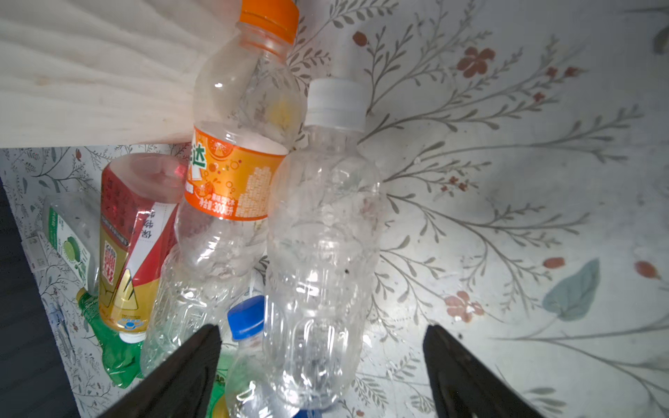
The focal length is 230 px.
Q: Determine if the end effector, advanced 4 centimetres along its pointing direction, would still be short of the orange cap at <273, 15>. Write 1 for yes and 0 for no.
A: 1
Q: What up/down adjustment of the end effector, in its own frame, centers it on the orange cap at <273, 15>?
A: up 11.4 centimetres
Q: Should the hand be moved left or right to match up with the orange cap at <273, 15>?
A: left
